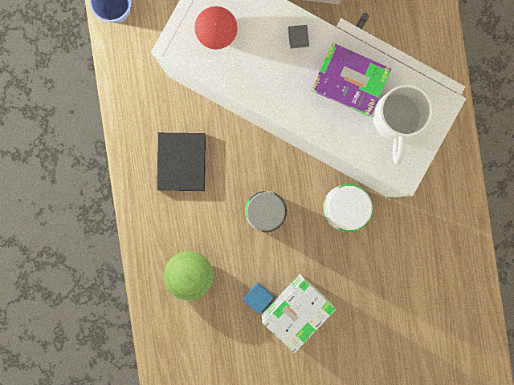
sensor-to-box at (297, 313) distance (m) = 1.88
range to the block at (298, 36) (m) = 1.75
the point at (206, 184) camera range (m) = 2.04
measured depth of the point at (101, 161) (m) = 2.73
